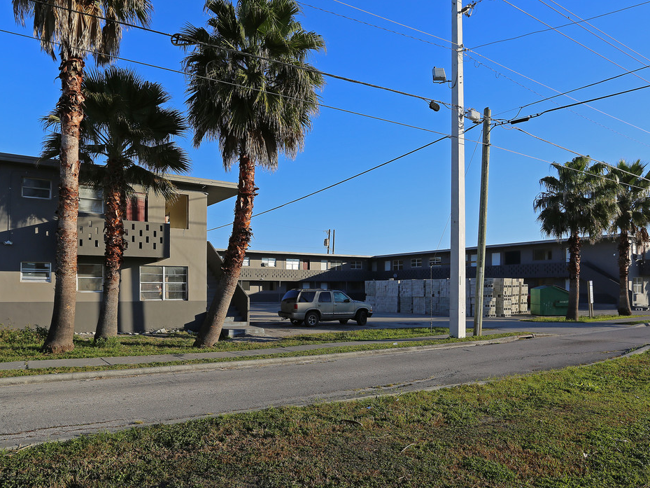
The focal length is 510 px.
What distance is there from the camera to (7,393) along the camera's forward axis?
8948 millimetres

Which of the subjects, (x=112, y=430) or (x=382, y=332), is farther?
(x=382, y=332)

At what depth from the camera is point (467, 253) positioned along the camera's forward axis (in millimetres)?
54933

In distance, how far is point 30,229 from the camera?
1870cm

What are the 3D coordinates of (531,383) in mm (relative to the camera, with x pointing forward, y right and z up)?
(9276, 3712, -2505)

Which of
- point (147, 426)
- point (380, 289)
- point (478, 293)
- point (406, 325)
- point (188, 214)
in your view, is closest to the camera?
point (147, 426)

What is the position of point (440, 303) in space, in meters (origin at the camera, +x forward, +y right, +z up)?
(36.36, 8.16, -4.21)

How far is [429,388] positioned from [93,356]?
328 inches

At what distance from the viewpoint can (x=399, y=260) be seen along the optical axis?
6080cm

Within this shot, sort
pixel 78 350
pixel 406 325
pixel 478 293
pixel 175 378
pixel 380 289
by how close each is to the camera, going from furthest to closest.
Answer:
1. pixel 380 289
2. pixel 406 325
3. pixel 478 293
4. pixel 78 350
5. pixel 175 378

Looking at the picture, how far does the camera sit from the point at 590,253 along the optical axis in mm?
48453

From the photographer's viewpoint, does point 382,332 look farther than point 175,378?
Yes

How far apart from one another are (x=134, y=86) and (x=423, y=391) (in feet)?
42.5

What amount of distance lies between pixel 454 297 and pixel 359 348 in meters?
5.28

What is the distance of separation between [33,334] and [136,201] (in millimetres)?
6549

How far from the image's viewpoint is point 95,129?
53.2 feet

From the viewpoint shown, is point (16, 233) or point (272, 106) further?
point (16, 233)

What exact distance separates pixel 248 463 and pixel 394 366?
25.4ft

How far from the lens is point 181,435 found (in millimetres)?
5724

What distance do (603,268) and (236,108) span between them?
4384cm

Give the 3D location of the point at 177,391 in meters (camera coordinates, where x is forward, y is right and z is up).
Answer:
(8.96, -2.59, -2.59)

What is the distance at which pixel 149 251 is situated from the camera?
19828 millimetres

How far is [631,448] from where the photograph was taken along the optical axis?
17.9 ft
